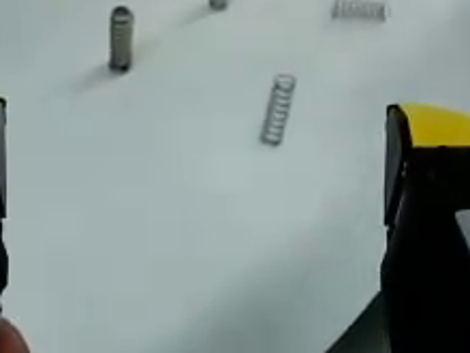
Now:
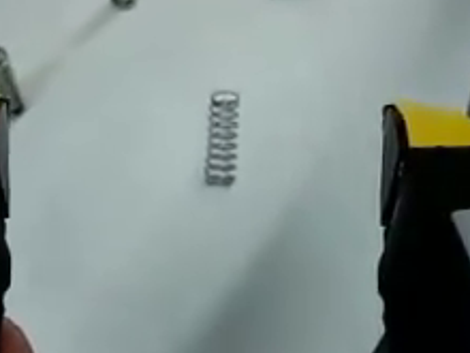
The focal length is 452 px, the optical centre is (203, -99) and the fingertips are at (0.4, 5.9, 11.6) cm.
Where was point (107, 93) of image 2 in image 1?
[195, 68]
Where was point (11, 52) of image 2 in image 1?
[136, 17]
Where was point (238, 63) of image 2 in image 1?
[298, 64]
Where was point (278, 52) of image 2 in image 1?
[331, 60]
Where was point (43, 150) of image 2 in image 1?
[138, 101]
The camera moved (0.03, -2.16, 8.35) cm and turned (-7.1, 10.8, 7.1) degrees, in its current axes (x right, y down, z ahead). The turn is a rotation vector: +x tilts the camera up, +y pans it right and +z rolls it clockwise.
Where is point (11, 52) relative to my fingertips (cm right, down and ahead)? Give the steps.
Same point in image 1: (136, 17)
Lens distortion: too large to triangulate
Depth by eye ≈ 23.5 cm
Right of the camera ≈ -11.1 cm
Down from the camera ≈ 8.7 cm
From the fingertips = (right, down, depth) − fingertips = (-11.1, 8.7, 23.5) − (0.4, 5.9, 11.6) = (-11.5, 2.8, 11.9) cm
Is that point where the fingertips would close? no
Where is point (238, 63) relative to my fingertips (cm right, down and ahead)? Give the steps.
Same point in image 1: (298, 64)
Lens distortion: noticeable, but triangulation still works here
Without the rotation = (298, 64) rotated by (7.1, -10.8, -7.1) degrees = (225, -7)
Parallax in y = -7 − 63 = -70 px
Pixels from centre = -7 − (-99) = 92 px
Depth = (focal length × move down − pixels from centre × move ahead) ÷ parallax = (452 × (-2.16) − 92 × 8.35) ÷ (-70) = (-976.32 − 768.2) ÷ (-70) = -1744.52 ÷ (-70) = 24.9 cm
Right of the camera ≈ 2.0 cm
Down from the camera ≈ 9.3 cm
From the fingertips = (right, down, depth) − fingertips = (2.0, 9.3, 24.9) − (0.4, 5.9, 11.6) = (1.6, 3.4, 13.3) cm
Is that point where the fingertips would close? no
